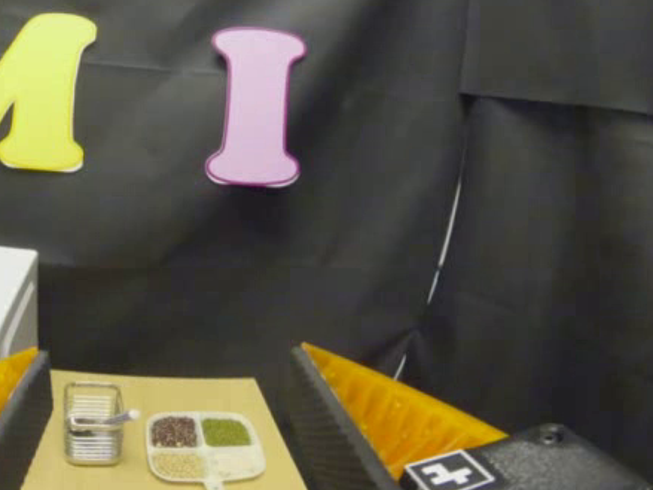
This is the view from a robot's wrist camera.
sensor-to-spot at pixel x=121, y=204 distance (mm) = 747
the spot at pixel x=301, y=36 observed depth (mm) = 770
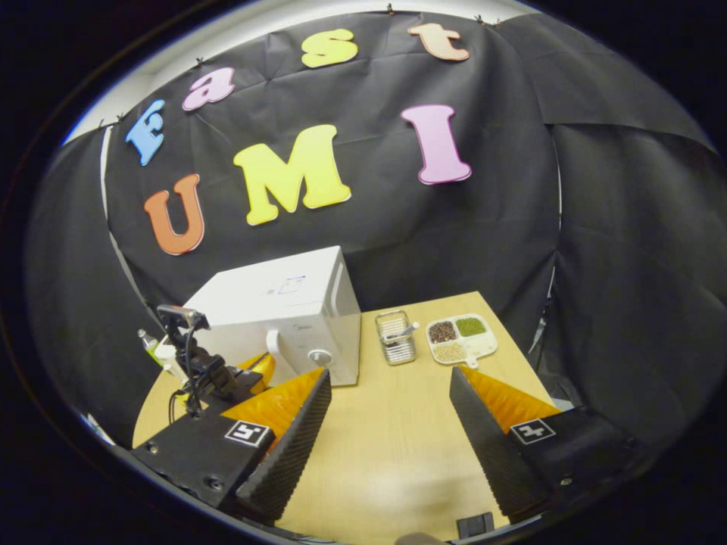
sensor-to-spot at pixel x=534, y=152 distance (mm) = 563
the spot at pixel x=295, y=110 observed depth (mm) = 594
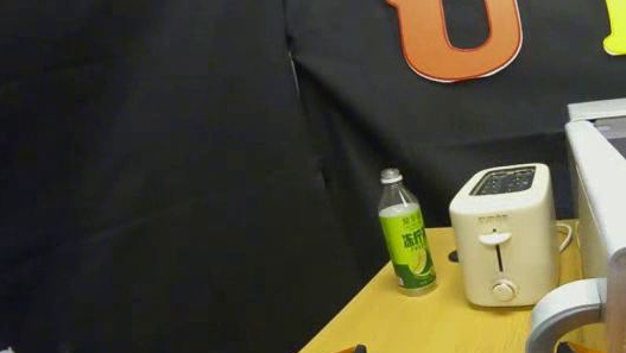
sensor-to-spot at pixel x=510, y=126 distance (mm) = 691
the spot at pixel x=342, y=75 observed depth (mm) = 843
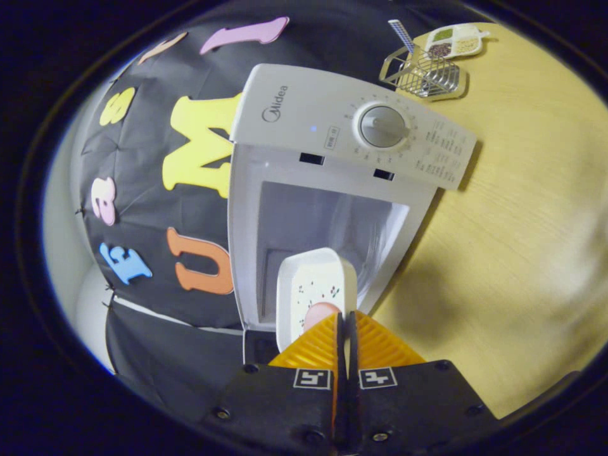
sensor-to-spot at pixel x=240, y=178 distance (mm) = 183
the spot at pixel x=453, y=188 observed depth (mm) = 173
